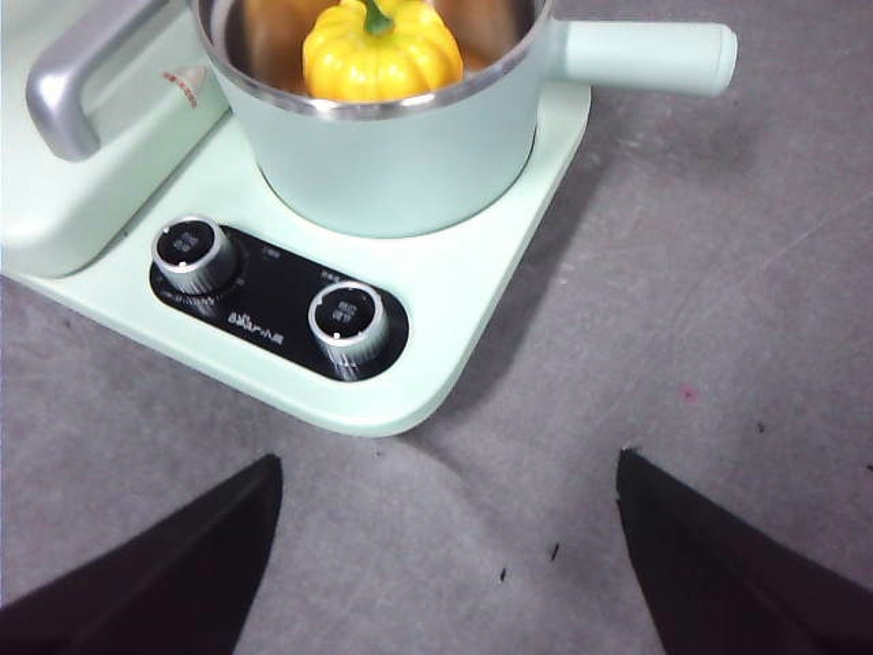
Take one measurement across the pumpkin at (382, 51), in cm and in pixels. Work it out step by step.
Actual size ≈ 7.9 cm
Endpoints: (303, 51), (460, 51)
Apparent size = 460 - 303 = 157 px
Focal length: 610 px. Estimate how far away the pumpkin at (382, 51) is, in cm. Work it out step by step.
Depth = focal length × actual size / apparent size = 610 × 7.9 / 157 = 30.7 cm
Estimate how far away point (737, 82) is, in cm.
42.3
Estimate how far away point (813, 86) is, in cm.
41.9
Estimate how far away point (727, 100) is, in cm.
41.6
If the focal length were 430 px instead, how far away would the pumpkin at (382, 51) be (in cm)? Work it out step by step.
Depth = focal length × actual size / apparent size = 430 × 7.9 / 157 = 21.6 cm
